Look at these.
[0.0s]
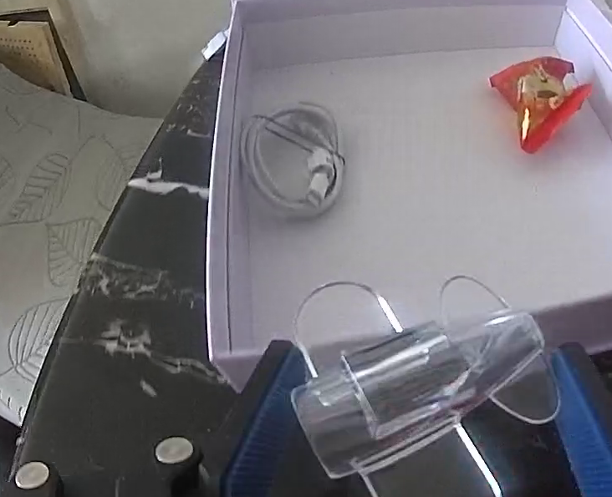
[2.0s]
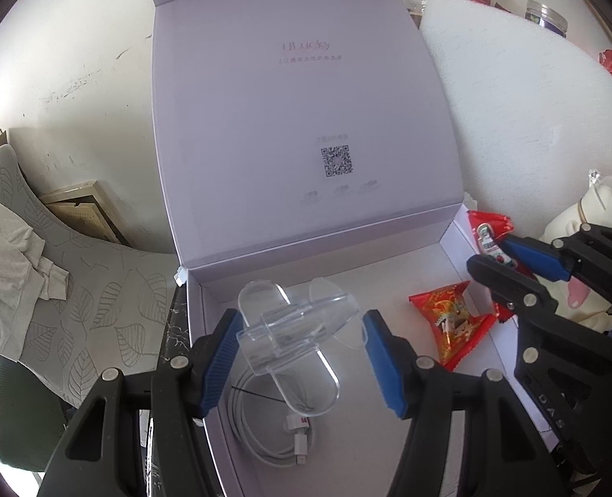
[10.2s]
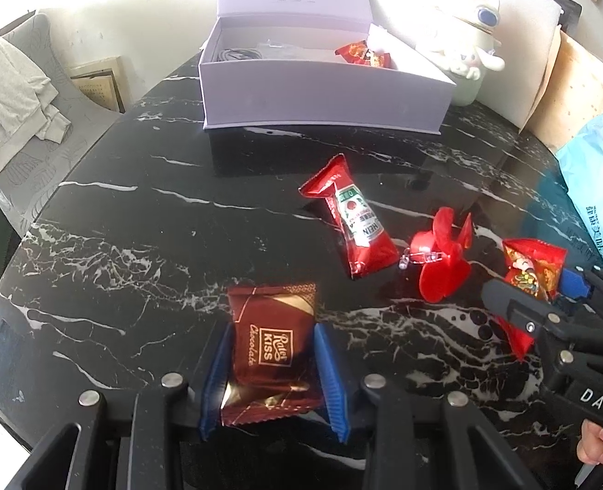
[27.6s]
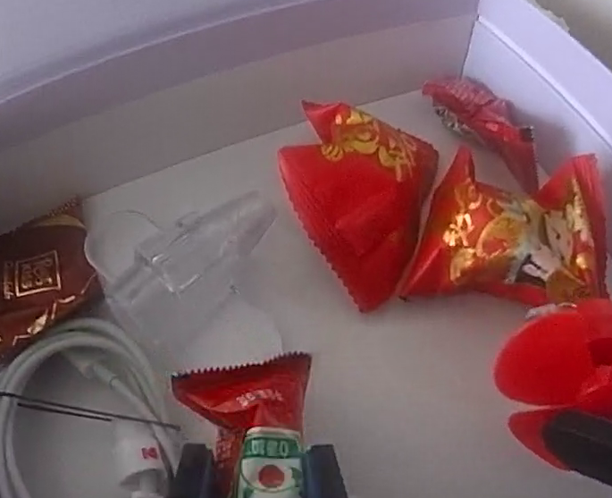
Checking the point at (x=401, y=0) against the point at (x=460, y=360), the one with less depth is the point at (x=460, y=360).
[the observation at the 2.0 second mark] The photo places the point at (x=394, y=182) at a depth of 16.3 centimetres.
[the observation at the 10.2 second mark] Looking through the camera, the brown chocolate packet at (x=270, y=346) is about 11.3 centimetres away.
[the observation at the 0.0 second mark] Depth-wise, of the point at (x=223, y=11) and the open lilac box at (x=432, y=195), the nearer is the open lilac box at (x=432, y=195).
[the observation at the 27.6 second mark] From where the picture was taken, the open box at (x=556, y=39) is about 17.3 centimetres away.
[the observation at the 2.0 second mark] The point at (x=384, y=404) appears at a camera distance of 14.7 centimetres.
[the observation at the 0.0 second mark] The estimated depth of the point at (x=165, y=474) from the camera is 7.8 centimetres.
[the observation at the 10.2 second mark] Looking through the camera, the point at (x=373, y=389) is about 7.5 centimetres away.
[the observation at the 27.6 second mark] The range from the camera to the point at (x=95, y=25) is 15.0 centimetres.
